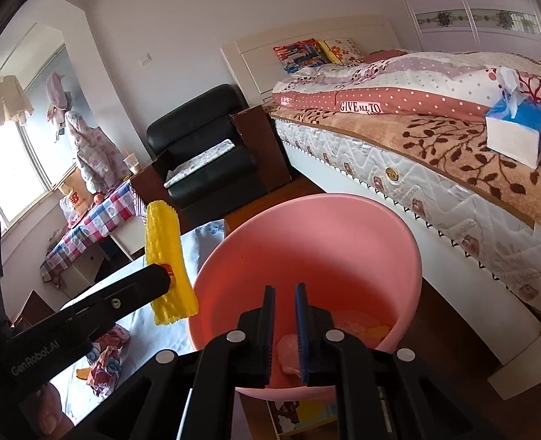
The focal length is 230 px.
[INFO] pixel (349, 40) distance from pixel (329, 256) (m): 2.19
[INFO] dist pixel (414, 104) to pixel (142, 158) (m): 1.98
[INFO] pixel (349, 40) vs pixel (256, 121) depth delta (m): 0.28
